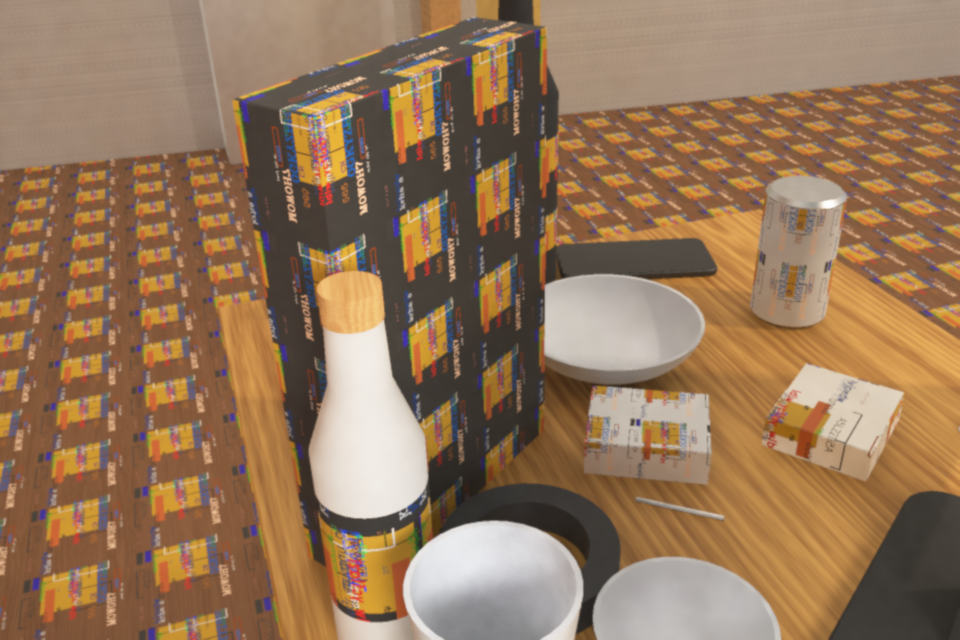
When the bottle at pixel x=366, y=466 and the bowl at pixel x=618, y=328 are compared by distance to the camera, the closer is the bottle.
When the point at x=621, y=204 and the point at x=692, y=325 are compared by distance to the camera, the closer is the point at x=692, y=325.
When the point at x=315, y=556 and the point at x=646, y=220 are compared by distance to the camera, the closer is the point at x=315, y=556.
